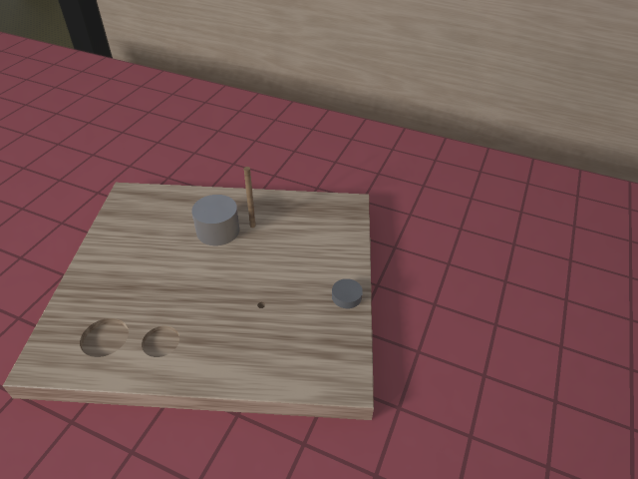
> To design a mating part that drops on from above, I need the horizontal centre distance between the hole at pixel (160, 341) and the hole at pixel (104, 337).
36 mm.
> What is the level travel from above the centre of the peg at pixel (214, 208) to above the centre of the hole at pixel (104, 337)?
115 mm.
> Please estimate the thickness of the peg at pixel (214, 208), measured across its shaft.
33 mm.
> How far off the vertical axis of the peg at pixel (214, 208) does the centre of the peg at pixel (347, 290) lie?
117 mm.
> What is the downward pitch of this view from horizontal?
44°.
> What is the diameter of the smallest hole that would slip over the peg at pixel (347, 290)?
21 mm.
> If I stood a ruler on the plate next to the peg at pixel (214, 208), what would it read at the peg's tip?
23 mm.
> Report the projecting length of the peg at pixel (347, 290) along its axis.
7 mm.
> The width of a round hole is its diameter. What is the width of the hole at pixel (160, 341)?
24 mm.
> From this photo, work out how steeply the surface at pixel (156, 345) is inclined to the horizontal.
0°.
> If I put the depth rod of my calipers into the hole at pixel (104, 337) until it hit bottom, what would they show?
5 mm.
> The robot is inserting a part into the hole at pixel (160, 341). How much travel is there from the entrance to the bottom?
4 mm.
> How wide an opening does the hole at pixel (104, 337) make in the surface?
30 mm.
